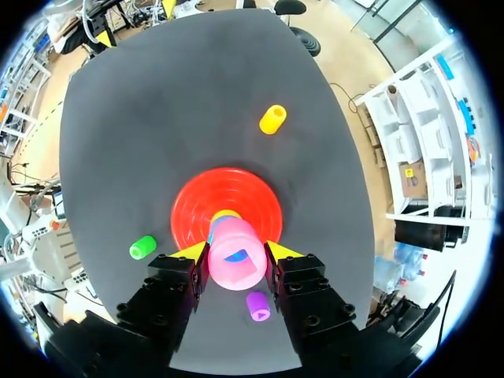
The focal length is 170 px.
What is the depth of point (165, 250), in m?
0.243
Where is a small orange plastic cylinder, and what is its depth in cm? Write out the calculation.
Location: (276, 114)
Opposite edges: (264, 113), (280, 125)
Apparent size = √((280 − 264)² + (125 − 113)²) = 20 px
Actual size ≈ 2.9 cm
Depth = focal length × actual size / apparent size = 170 × 2.9 / 20 = 24.6 cm
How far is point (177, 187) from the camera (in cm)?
25.1
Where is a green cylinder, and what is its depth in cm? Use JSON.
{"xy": [142, 247], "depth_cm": 20.1}
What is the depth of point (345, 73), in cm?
113.0
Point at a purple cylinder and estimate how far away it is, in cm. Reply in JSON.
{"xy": [257, 305], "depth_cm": 21.8}
